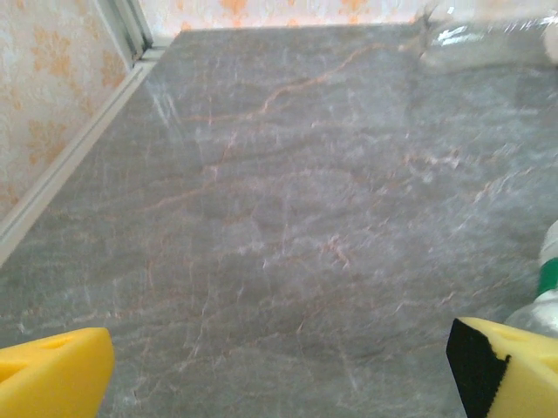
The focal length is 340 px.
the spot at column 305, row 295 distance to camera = 7.6 inches
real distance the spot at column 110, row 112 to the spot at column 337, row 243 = 10.4 inches
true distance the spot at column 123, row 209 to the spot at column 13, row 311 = 3.6 inches
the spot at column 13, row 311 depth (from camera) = 8.2 inches
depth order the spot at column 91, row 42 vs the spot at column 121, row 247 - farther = the spot at column 91, row 42
